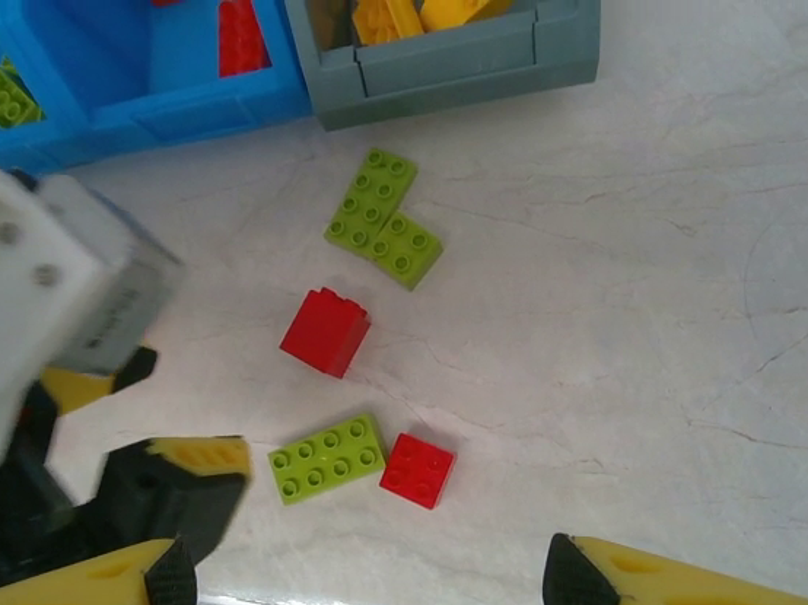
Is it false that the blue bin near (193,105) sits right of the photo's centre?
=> yes
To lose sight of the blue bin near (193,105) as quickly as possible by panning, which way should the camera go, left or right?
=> right
